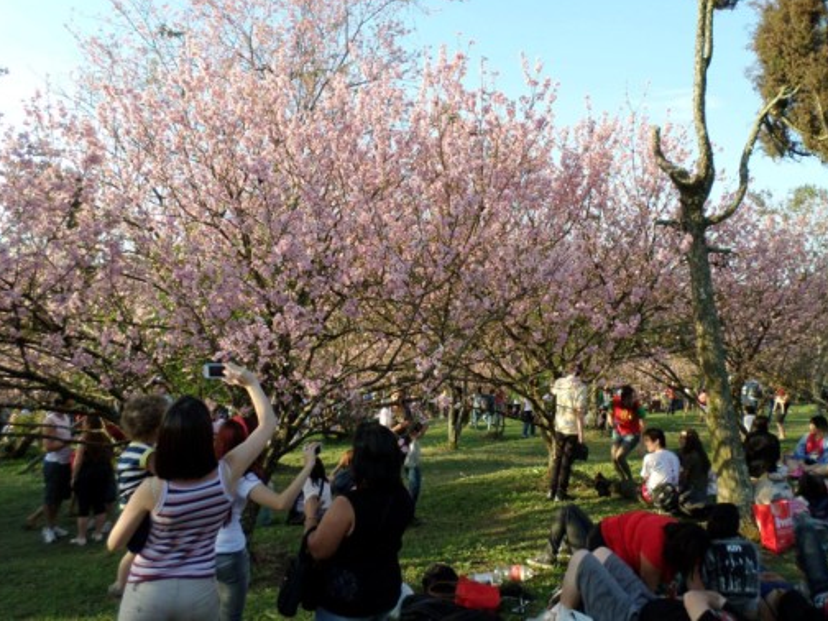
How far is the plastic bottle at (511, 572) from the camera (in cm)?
629.7
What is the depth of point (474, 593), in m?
5.25
